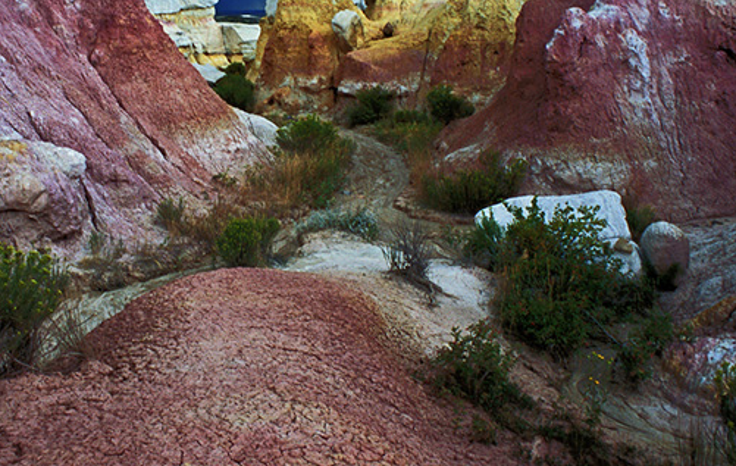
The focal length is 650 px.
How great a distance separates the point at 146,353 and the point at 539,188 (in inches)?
223

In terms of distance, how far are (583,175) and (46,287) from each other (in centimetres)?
615

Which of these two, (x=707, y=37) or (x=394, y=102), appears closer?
(x=707, y=37)

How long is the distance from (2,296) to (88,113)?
4401 millimetres

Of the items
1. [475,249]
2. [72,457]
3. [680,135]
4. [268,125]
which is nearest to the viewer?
[72,457]

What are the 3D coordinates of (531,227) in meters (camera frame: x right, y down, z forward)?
(1.37, -0.07, 5.88)

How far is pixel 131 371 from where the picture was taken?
10.6 feet

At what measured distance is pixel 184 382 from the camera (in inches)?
121

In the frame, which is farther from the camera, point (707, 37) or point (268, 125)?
point (268, 125)

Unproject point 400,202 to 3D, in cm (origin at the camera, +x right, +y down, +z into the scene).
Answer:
(39, -41, 860)

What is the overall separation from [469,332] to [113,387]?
2.55 m

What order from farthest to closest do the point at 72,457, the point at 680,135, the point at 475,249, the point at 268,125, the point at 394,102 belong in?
the point at 394,102 > the point at 268,125 > the point at 680,135 > the point at 475,249 > the point at 72,457

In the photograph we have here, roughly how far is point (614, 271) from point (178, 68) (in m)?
5.86

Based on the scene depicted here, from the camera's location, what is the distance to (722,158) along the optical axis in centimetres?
770

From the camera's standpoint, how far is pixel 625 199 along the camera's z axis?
7.59 metres

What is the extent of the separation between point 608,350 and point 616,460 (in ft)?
5.17

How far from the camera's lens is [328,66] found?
15516 mm

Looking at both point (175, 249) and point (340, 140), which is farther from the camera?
point (340, 140)

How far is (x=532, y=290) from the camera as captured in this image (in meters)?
5.17

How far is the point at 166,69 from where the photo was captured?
8.29m

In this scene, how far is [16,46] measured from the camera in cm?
650

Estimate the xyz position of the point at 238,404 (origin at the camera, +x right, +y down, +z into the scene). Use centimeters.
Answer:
(-58, 76, 292)

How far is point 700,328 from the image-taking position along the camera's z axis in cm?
496
